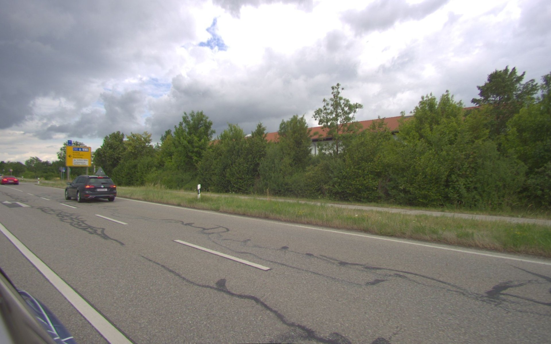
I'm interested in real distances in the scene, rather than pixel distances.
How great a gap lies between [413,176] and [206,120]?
22768 mm

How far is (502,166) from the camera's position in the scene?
12.1 m

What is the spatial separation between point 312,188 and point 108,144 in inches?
1538

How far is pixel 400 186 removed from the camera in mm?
14442

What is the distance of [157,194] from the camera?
65.2ft

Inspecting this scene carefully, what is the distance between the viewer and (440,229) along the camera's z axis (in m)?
7.08

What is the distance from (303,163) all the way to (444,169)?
1014 cm

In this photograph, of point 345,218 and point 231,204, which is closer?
point 345,218

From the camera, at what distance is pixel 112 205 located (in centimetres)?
1552

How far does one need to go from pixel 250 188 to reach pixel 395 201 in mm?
11050

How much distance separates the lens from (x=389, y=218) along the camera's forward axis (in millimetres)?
9159

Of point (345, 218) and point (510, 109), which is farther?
point (510, 109)

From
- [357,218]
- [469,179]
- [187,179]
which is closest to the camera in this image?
[357,218]

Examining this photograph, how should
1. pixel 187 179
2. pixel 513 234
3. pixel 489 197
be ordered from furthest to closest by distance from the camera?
pixel 187 179 > pixel 489 197 > pixel 513 234

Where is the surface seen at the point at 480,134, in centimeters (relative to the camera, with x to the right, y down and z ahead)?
(1067, -183, 1458)

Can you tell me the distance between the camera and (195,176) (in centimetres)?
3032

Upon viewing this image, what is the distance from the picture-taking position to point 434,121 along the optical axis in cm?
1746

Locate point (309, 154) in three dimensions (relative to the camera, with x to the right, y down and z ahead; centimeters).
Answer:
(304, -125, 2255)

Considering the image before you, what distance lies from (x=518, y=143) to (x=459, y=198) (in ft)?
13.0

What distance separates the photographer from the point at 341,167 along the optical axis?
16.9 m

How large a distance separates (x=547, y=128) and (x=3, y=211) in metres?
23.1

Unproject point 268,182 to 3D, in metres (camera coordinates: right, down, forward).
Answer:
(-0.20, 0.83, 20.86)

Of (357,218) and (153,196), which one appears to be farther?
(153,196)
